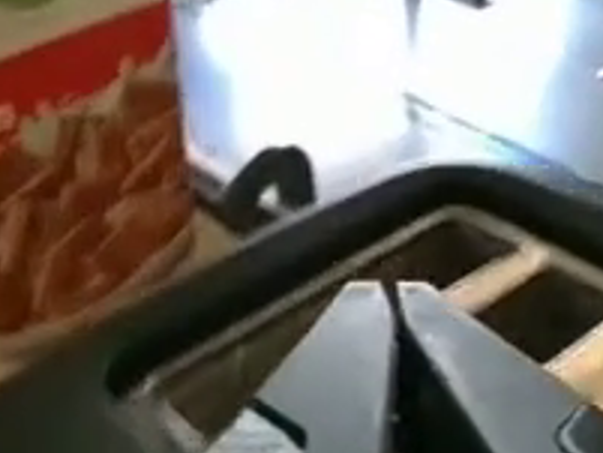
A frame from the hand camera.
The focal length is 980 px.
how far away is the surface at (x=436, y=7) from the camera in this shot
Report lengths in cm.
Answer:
Around 313.2 centimeters
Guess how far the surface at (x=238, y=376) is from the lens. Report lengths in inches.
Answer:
Around 11.6 inches
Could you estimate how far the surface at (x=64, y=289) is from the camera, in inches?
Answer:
Around 20.6 inches
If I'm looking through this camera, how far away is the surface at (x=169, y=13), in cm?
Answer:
Around 49.0 centimeters
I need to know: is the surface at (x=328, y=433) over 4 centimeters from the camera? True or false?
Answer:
True
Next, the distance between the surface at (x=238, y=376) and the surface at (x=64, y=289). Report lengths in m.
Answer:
Around 0.253 meters
